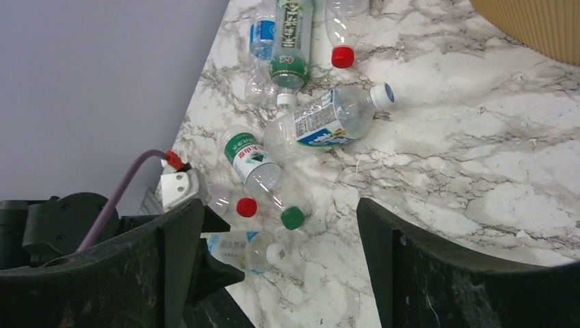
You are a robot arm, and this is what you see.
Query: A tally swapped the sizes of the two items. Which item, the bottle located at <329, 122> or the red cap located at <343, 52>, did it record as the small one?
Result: the bottle
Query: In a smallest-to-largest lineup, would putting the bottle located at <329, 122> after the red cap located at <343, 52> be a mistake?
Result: no
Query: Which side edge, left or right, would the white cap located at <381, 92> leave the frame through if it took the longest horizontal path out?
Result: left
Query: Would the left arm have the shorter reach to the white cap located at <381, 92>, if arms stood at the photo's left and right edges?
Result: no
